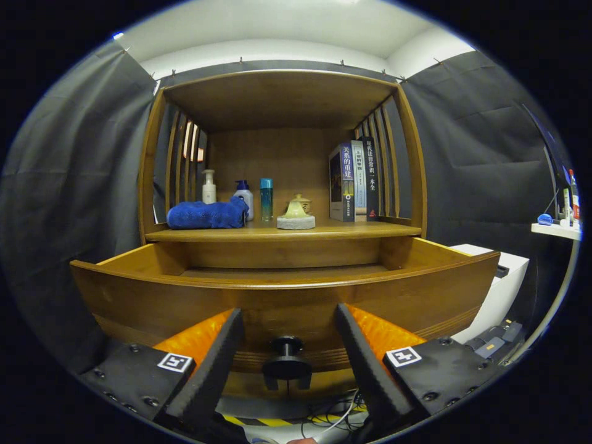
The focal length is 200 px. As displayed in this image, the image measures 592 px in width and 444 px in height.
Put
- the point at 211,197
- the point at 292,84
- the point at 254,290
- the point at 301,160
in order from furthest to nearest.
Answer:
the point at 301,160 > the point at 211,197 > the point at 292,84 > the point at 254,290

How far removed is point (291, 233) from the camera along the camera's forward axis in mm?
343

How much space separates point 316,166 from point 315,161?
0.96 inches

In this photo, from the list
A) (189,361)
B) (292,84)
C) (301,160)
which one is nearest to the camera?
(189,361)

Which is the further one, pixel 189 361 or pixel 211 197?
pixel 211 197

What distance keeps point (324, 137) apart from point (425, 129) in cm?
114.2

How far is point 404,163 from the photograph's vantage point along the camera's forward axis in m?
1.01

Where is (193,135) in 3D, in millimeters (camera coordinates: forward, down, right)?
(533, -322, -324)

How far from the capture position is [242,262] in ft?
1.62

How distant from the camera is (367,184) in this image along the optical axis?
53.6 cm

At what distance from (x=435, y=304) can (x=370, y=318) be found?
113 millimetres

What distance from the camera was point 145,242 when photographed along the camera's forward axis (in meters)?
0.33

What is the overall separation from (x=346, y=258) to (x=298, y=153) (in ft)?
1.50

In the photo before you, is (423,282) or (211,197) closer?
(423,282)

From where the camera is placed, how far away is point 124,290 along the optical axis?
0.14 meters

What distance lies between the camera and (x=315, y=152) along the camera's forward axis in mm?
703

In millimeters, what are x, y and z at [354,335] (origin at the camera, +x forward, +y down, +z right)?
(100, 77, 37)

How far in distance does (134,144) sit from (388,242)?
1437 millimetres

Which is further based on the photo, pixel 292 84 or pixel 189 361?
pixel 292 84

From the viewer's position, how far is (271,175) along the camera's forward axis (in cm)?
70.1

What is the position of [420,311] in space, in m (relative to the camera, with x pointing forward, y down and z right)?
(0.162, 0.105, 0.132)

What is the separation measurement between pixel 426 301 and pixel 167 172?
1.860 ft

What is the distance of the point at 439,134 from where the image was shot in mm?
1198
